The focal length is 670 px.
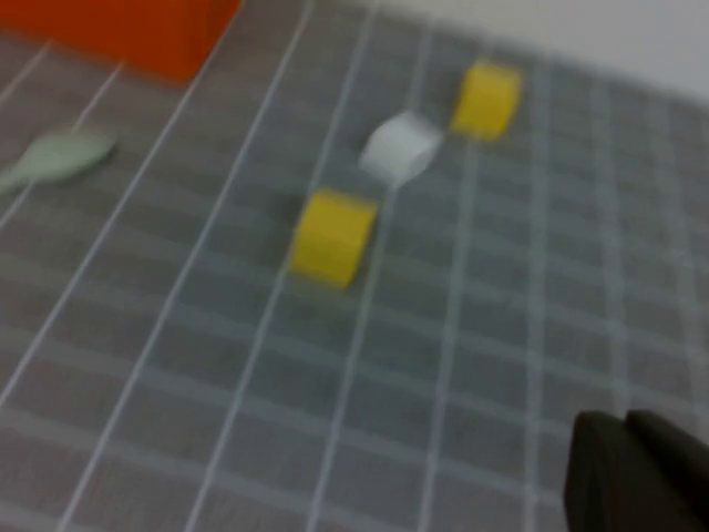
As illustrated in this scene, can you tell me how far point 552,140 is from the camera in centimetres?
51.0

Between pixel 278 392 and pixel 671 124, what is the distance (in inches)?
16.46

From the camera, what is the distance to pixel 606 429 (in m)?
0.106

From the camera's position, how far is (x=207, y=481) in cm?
29.9

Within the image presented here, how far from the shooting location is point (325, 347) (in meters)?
0.354

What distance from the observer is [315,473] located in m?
0.312

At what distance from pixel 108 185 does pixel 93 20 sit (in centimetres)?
12.7

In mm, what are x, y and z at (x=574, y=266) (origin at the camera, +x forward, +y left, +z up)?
(431, -142, 9)

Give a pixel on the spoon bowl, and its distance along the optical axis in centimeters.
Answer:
[61,159], 39.4 centimeters

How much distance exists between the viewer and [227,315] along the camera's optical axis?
0.353m

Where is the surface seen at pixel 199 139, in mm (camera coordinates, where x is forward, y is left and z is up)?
(429, 97, 91)

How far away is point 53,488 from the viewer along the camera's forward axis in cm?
28.4

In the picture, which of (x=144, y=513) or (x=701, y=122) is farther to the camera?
(x=701, y=122)

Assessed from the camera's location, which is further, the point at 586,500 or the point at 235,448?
the point at 235,448

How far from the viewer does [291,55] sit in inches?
19.93

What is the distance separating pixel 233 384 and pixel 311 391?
0.039 m

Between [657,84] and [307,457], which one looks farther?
[657,84]

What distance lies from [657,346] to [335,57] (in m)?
0.309
